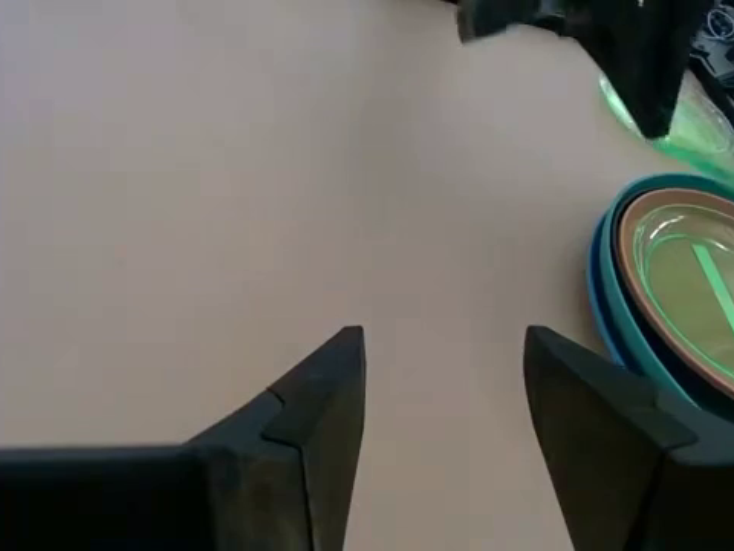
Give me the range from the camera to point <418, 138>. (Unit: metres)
approximately 0.389 m

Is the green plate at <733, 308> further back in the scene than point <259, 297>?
yes

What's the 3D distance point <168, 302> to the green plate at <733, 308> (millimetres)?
approximately 365 mm

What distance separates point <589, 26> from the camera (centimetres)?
approximately 25.7 cm

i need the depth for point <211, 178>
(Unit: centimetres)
approximately 31.8 cm

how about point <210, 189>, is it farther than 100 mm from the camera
yes

